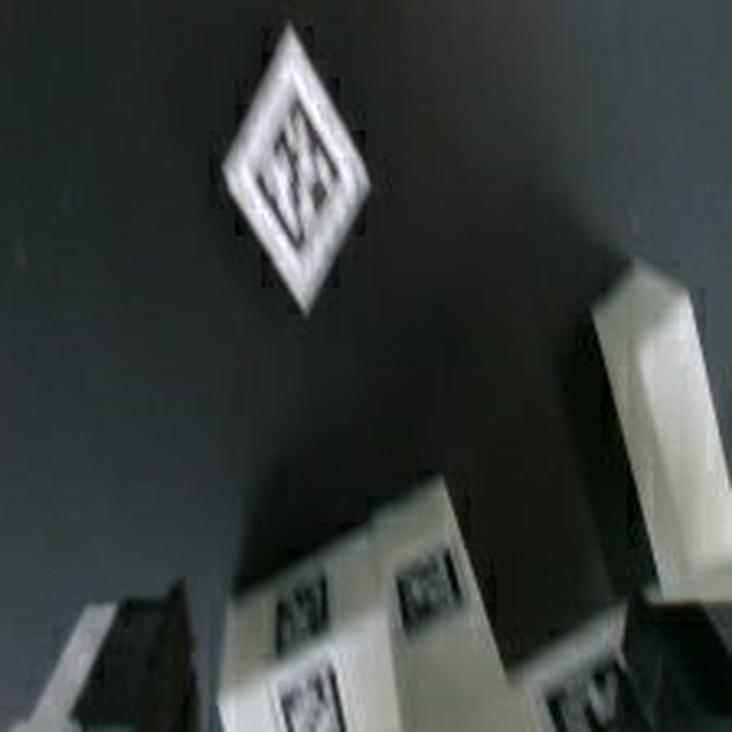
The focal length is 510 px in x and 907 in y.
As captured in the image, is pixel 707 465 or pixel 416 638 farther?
pixel 707 465

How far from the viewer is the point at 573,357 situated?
204 mm

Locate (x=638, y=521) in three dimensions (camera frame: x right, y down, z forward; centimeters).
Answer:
(11.3, 3.8, 21.9)

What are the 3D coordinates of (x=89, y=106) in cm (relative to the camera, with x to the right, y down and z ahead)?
(-9.3, -4.7, 17.1)

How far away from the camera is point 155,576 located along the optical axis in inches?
7.87

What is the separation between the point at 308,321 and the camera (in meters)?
0.190

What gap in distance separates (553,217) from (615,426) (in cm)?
5.7

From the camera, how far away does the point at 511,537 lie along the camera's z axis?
0.214m

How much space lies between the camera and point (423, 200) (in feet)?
0.616

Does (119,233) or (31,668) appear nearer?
(119,233)

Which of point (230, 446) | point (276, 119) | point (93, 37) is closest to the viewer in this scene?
point (276, 119)

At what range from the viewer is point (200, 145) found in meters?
0.177

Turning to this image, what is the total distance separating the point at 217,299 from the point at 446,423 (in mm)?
90

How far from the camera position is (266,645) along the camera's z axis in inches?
7.20

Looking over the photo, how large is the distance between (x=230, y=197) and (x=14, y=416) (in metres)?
0.089

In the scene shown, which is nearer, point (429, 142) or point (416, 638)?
point (416, 638)

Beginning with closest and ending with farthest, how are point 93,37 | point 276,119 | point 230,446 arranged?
1. point 276,119
2. point 93,37
3. point 230,446

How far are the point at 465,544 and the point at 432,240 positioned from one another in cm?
7.3

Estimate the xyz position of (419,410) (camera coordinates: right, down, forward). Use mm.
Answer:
(19, 11, 201)

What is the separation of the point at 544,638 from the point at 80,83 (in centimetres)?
21.5

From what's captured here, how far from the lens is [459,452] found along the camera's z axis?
0.674ft

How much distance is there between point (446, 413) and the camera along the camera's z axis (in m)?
0.202

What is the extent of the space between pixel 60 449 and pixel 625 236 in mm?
215
